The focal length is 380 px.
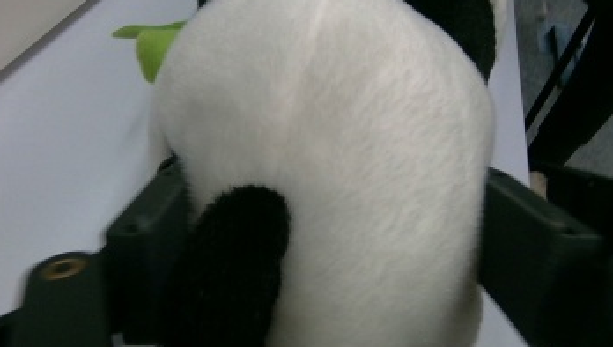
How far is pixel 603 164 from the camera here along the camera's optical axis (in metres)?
1.08

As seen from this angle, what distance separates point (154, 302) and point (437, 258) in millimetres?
54

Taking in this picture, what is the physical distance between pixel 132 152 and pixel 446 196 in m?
0.19

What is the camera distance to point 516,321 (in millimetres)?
79

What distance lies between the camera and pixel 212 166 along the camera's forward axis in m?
0.08

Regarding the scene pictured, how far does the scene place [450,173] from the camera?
0.08 m

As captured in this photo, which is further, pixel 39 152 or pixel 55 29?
pixel 55 29

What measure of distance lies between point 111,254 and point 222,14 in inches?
2.18

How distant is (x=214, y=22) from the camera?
0.09 m

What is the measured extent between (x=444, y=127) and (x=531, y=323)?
0.133 ft

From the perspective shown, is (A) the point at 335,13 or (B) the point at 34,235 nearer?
(A) the point at 335,13

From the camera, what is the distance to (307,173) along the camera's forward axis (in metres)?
0.07

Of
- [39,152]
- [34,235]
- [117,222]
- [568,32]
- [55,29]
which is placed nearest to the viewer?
[117,222]

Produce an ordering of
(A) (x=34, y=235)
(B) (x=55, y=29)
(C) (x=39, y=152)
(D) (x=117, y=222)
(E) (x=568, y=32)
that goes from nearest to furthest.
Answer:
(D) (x=117, y=222)
(A) (x=34, y=235)
(C) (x=39, y=152)
(B) (x=55, y=29)
(E) (x=568, y=32)

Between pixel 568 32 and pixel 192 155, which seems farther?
pixel 568 32

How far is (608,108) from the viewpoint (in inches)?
17.59

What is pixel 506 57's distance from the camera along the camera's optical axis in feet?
0.92

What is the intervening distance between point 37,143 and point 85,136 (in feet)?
0.08

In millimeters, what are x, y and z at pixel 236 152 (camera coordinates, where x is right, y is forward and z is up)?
(-15, 80, 4)

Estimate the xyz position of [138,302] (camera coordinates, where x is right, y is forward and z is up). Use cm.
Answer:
(-3.0, 6.9, -2.3)

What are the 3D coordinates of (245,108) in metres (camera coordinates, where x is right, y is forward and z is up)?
(-0.013, 0.079, 0.014)

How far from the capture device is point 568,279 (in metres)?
0.07
